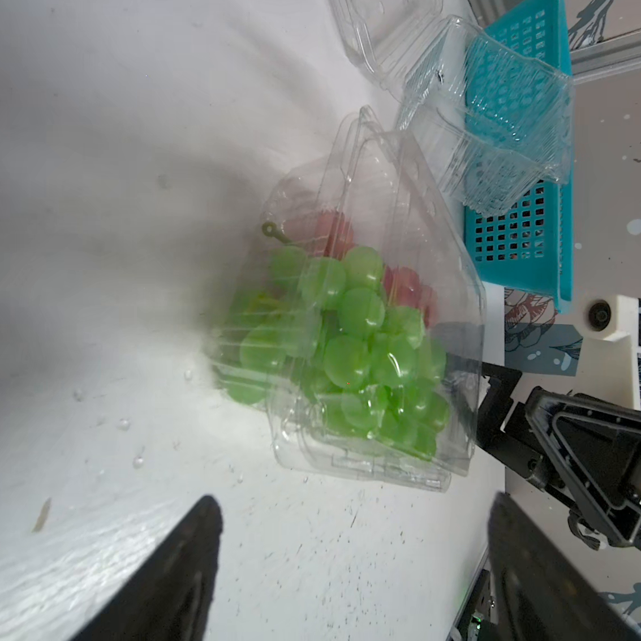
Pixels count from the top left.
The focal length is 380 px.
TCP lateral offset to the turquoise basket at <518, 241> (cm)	right by 18.2
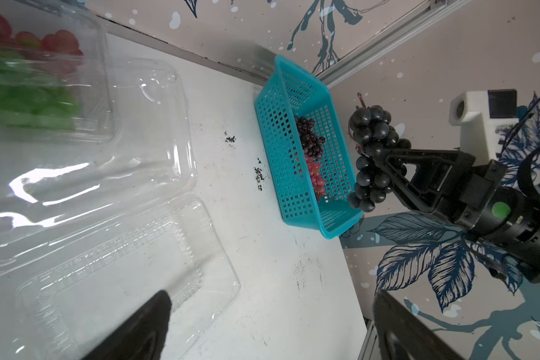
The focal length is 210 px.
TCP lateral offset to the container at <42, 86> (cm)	left by 18.8
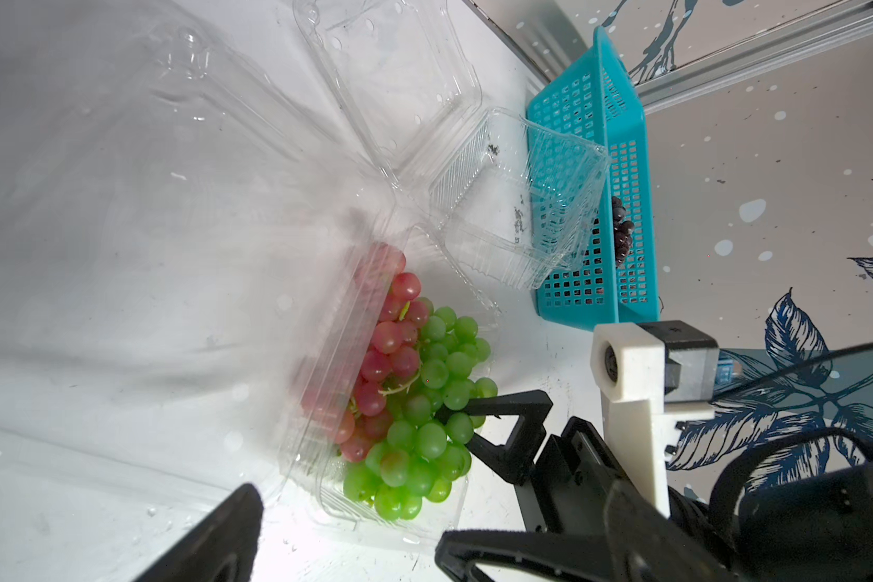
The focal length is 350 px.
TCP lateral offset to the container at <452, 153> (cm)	right by 2.1
